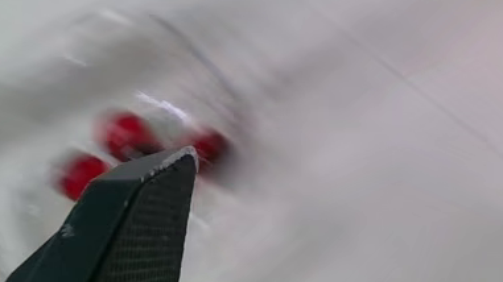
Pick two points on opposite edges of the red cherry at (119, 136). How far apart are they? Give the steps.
Physical size ≈ 3.4 cm
Edges: (99, 143), (151, 127)
Apparent size = √((151 − 99)² + (143 − 127)²) = 54 px
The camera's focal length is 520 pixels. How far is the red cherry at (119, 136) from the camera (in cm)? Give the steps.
Distance = focal length × physical size ÷ apparent size = 520 × 3.4 ÷ 54 = 32.7 cm
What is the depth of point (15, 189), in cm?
33.5
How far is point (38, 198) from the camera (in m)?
0.330
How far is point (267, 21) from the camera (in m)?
0.420
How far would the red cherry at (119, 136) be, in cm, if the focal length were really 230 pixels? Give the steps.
Distance = focal length × physical size ÷ apparent size = 230 × 3.4 ÷ 54 = 14.5 cm
